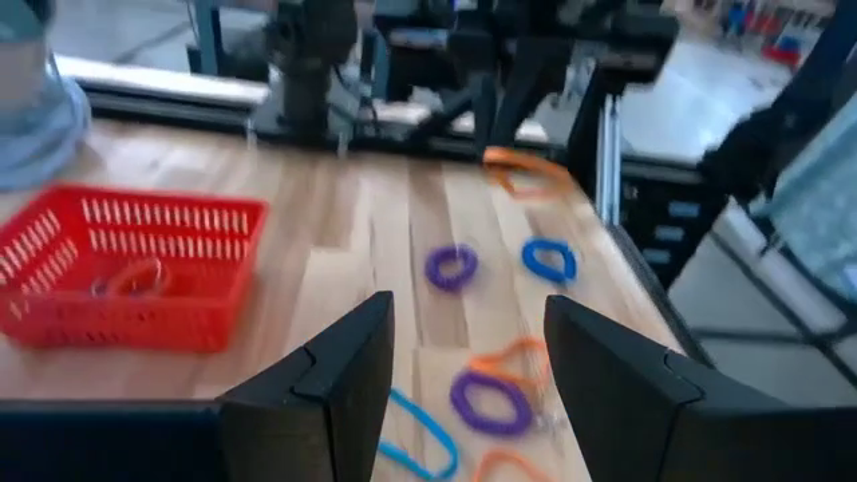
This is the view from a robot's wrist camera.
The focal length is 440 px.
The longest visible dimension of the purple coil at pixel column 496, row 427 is 5 cm.
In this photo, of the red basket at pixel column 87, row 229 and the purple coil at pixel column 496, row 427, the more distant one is the red basket.
